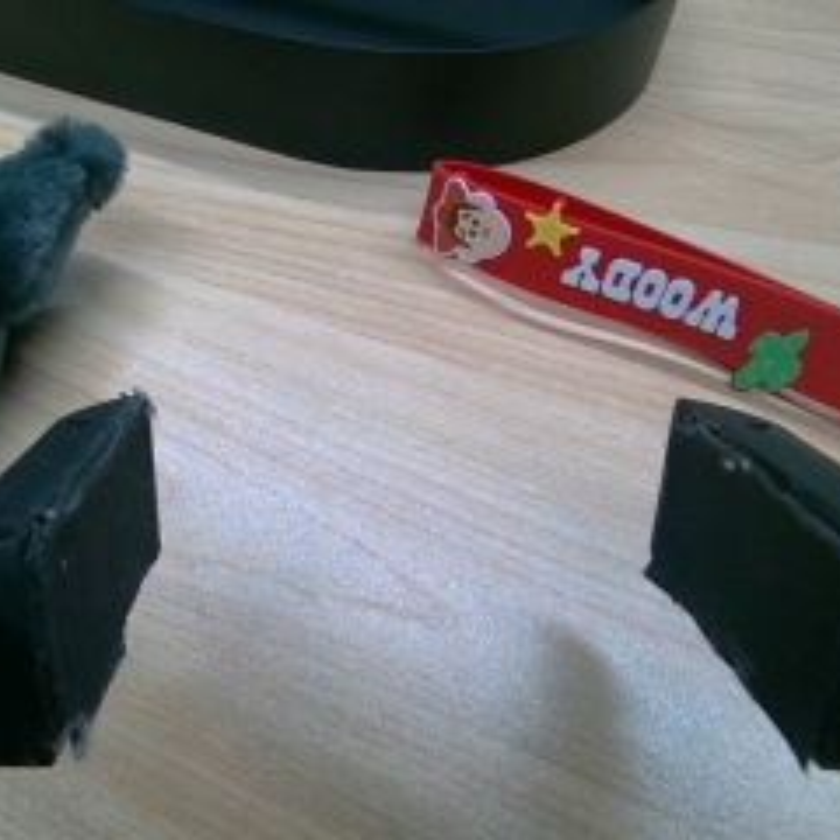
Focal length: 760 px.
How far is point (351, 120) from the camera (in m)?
0.173
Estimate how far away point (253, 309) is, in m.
0.156
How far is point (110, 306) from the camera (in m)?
0.157
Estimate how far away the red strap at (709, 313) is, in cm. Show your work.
True span ~ 1.7 cm
Opposite edges: (695, 347), (731, 260)
Apparent span = sqrt((731 - 695)**2 + (347 - 260)**2) = 94 px
Distance = focal length * true span / apparent span = 760 * 1.7 / 94 = 13.7 cm
